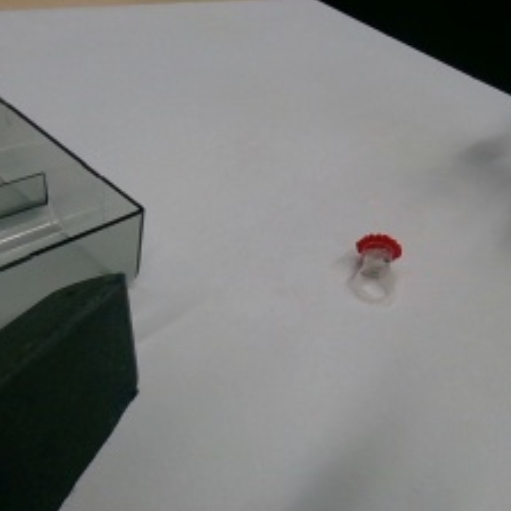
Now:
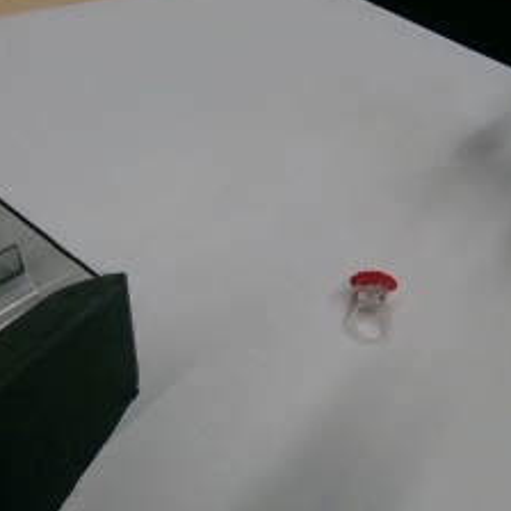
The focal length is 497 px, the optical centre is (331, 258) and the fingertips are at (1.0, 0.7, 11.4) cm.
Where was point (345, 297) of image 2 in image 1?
[350, 263]
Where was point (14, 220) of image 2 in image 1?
[48, 145]
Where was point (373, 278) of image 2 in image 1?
[379, 242]
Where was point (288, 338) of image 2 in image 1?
[295, 290]
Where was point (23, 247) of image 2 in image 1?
[51, 177]
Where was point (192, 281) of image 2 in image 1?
[205, 232]
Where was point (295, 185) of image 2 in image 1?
[305, 165]
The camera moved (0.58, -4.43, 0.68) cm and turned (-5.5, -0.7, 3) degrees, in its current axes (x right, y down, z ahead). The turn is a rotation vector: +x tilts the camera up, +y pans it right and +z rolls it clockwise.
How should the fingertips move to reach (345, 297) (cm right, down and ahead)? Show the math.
In image 1: (350, 263)
Lens distortion: small
With the camera's turn undone = (350, 263) rotated by (5.5, 0.7, -3) degrees = (355, 214)
Shift in y = 214 − 297 = -83 px
Pixels from centre = 214 − 258 = -44 px
Depth = (focal length × move down − pixels from centre × move ahead) ÷ shift = (497 × (-4.43) − (-44) × 0.68) ÷ (-83) = (-2201.71 − (-29.92)) ÷ (-83) = -2171.79 ÷ (-83) = 26.2 cm
Right of the camera = (x − centre x) × depth ÷ focal length = (345 − 331) × 26.2 ÷ 497 = 0.7 cm
Down from the camera = (y − centre y) × depth ÷ focal length = (297 − 258) × 26.2 ÷ 497 = 2.1 cm
Offset = (right, down, depth) − fingertips = (0.7, 2.1, 26.2) − (1.0, 0.7, 11.4) = (-0.3, 1.4, 14.8) cm
If I closed now, would that point be between the fingertips? no
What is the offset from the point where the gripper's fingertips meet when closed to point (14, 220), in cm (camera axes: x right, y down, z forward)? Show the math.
In image 1: (48, 145)
Lens distortion: small
With the camera's turn undone = (48, 145) rotated by (5.5, 0.7, -3) degrees = (42, 110)
Shift in y = 110 − 220 = -110 px
Pixels from centre = 110 − 258 = -148 px
Depth = (focal length × move down − pixels from centre × move ahead) ÷ shift = (497 × (-4.43) − (-148) × 0.68) ÷ (-110) = (-2201.71 − (-100.64)) ÷ (-110) = -2101.07 ÷ (-110) = 19.1 cm
Right of the camera = (x − centre x) × depth ÷ focal length = (14 − 331) × 19.1 ÷ 497 = -12.2 cm
Down from the camera = (y − centre y) × depth ÷ focal length = (220 − 258) × 19.1 ÷ 497 = -1.5 cm
Offset = (right, down, depth) − fingertips = (-12.2, -1.5, 19.1) − (1.0, 0.7, 11.4) = (-13.2, -2.2, 7.7) cm
If I closed now, would that point be between the fingertips? no
